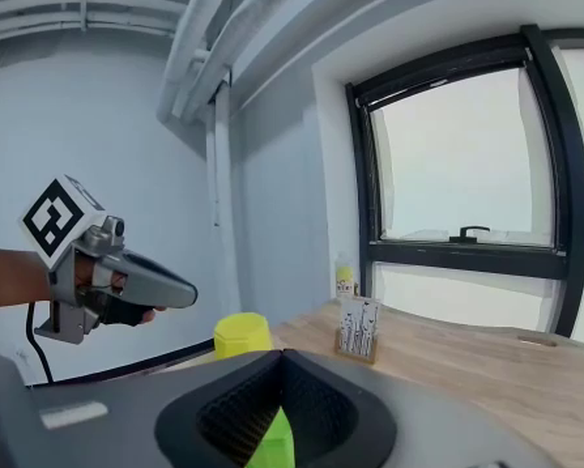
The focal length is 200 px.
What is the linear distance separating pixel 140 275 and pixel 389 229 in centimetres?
104.1

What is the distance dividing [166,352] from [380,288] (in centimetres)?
166.5

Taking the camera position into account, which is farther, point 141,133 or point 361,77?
point 141,133

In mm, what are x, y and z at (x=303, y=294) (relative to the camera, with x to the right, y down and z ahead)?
(62, 313, 981)

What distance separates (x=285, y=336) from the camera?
0.513 meters

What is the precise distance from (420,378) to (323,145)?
2.760 feet

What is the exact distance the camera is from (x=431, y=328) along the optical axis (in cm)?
45.7

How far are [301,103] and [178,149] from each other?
3.564ft

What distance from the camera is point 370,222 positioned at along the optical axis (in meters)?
0.965

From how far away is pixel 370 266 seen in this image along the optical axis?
38.96 inches

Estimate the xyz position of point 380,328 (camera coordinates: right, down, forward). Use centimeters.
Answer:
(26.0, 27.0, 50.5)

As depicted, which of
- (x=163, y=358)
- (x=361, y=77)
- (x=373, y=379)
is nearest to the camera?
(x=373, y=379)

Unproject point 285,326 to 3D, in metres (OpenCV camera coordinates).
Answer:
(-0.019, 0.290, 0.579)

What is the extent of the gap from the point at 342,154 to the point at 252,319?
908mm

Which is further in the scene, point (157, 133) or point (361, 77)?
point (157, 133)

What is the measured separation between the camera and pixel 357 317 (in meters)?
0.418

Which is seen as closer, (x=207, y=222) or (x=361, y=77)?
(x=361, y=77)

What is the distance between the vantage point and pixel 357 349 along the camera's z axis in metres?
0.400

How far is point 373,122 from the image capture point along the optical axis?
36.92 inches

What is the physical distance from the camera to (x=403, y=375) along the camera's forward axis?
312 millimetres

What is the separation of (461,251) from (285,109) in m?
1.064

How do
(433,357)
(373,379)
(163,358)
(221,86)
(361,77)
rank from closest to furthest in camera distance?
(373,379)
(433,357)
(361,77)
(221,86)
(163,358)

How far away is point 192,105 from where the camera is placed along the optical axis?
1.208 metres
